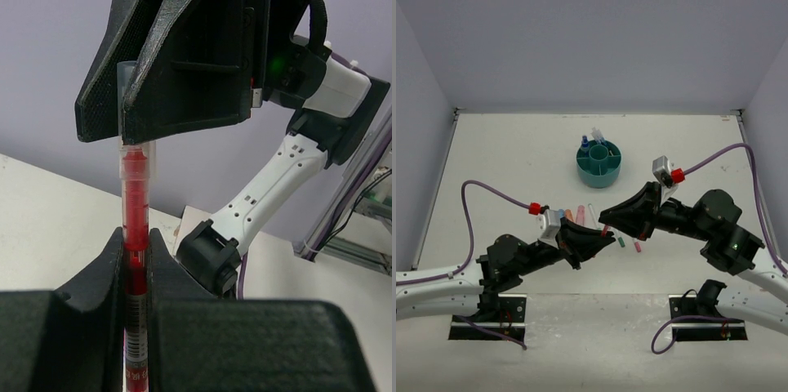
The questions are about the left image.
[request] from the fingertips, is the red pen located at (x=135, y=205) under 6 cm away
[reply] yep
